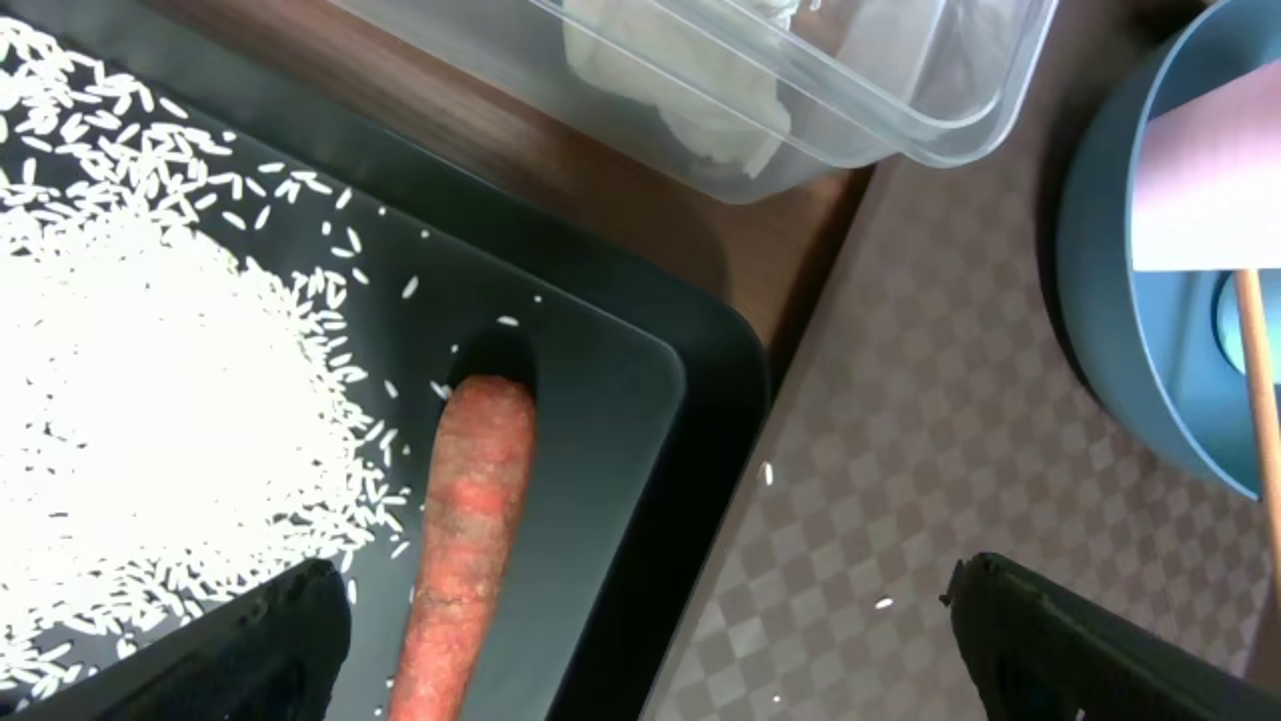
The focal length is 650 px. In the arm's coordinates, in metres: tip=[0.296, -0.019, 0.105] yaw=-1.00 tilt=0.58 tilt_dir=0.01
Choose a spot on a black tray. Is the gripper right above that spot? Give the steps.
Black tray: pixel (643, 357)
Going straight down, the gripper lands at: (534, 490)
Offset right in the picture ≈ 0.039 m
Offset up in the picture ≈ 0.038 m
Picture right, in the arm's axes = (cos(yaw), sin(yaw)) = (cos(-1.00), sin(-1.00)) = (0.540, -0.841)
Picture up, in the arm's axes = (-sin(yaw), cos(yaw)) = (0.841, 0.540)
Move = offset right × picture right + offset up × picture up = 0.039 × (0.540, -0.841) + 0.038 × (0.841, 0.540) = (0.053, -0.012) m
New position = tip + move = (0.296, -0.019) + (0.053, -0.012) = (0.349, -0.031) m
Distance to move = √(0.053² + (-0.012)²) = 0.054 m
Lined up (within 0.02 m)? 0.054 ≥ 0.02, so no
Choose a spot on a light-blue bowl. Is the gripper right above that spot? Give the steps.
Light-blue bowl: pixel (1157, 403)
Going straight down, the gripper lands at: (534, 490)
Offset right in the picture ≈ 0.211 m
Offset up in the picture ≈ 0.024 m
Picture right, in the arm's axes = (cos(yaw), sin(yaw)) = (cos(-1.00), sin(-1.00)) = (0.540, -0.841)
Picture up, in the arm's axes = (-sin(yaw), cos(yaw)) = (0.841, 0.540)
Move = offset right × picture right + offset up × picture up = 0.211 × (0.540, -0.841) + 0.024 × (0.841, 0.540) = (0.134, -0.164) m
New position = tip + move = (0.296, -0.019) + (0.134, -0.164) = (0.430, -0.183) m
Distance to move = √(0.134² + (-0.164)²) = 0.212 m
Lined up (within 0.02 m)? 0.212 ≥ 0.02, so no
